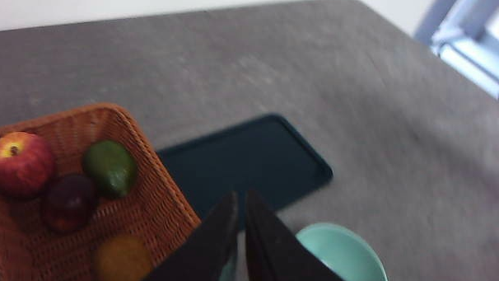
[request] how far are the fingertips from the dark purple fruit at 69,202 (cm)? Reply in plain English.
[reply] Straight-line range from the fingertips to the dark purple fruit at 69,202: 34.1 centimetres.
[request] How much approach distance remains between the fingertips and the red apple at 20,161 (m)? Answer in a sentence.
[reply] The gripper's remaining advance to be level with the red apple at 20,161 is 0.260 metres.
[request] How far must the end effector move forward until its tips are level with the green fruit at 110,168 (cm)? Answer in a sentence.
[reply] Depth-wise, along the approach, the green fruit at 110,168 lies in front of the fingers by 29.2 centimetres.
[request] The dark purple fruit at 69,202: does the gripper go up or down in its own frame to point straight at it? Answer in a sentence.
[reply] In the gripper's frame, pointing straight at the dark purple fruit at 69,202 requires the gripper to move down.
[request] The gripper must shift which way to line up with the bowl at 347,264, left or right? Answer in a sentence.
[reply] With respect to the fingers, the bowl at 347,264 is located on the right.
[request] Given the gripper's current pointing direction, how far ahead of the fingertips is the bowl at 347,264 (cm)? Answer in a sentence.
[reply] Depth-wise, along the approach, the bowl at 347,264 lies in front of the fingers by 27.2 centimetres.
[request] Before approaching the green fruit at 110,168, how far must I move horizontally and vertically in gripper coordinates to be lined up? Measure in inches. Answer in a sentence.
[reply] The in-plane displacement from the gripper axis to the green fruit at 110,168 amounts to 6.2 inches to the left and 5.9 inches down.
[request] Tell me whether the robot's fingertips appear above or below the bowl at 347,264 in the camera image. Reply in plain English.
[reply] The robot's fingertips appear above the bowl at 347,264 in the camera image.
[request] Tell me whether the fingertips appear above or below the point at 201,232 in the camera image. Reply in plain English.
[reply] The fingertips appear above the point at 201,232 in the camera image.
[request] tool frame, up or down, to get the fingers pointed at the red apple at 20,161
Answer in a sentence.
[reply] In the gripper frame, the vertical direction toward the red apple at 20,161 is down.
